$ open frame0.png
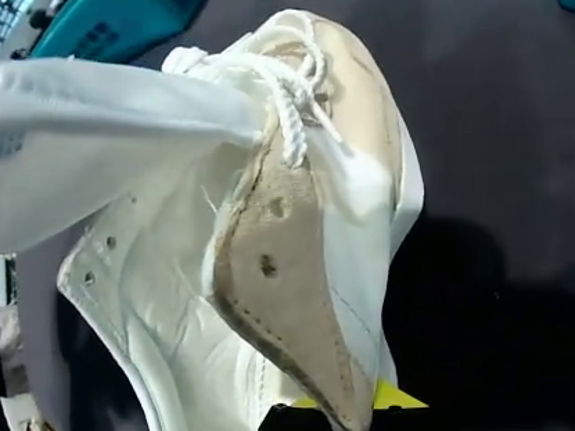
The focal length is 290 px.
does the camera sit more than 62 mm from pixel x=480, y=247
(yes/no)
Yes
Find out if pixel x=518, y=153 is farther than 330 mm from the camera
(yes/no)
No
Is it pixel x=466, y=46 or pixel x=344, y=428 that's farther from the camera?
Pixel x=466, y=46
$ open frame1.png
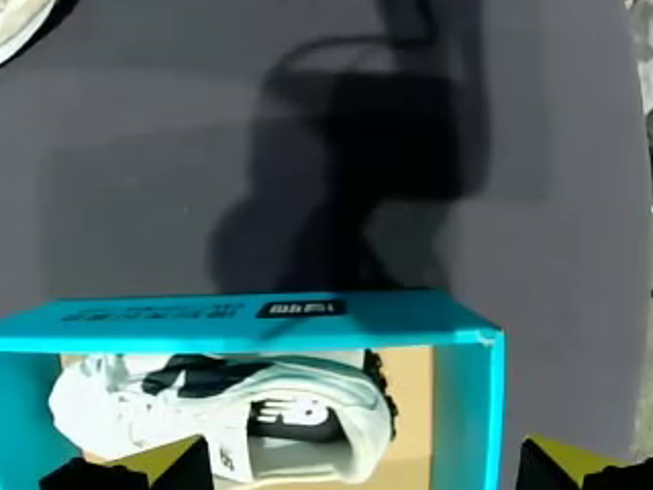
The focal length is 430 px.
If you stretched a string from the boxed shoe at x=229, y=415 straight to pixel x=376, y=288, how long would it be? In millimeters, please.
159 mm
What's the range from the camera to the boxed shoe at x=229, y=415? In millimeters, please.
254 mm
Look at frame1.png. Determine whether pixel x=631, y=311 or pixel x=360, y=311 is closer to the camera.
Pixel x=360, y=311
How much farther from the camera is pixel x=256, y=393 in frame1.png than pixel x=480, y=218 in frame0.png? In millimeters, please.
121 mm
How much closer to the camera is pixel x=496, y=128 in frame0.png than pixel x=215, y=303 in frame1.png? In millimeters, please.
174 mm
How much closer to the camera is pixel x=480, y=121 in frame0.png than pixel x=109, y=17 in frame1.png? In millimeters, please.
194 mm
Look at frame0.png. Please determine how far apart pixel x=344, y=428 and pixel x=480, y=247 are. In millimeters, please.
131 mm
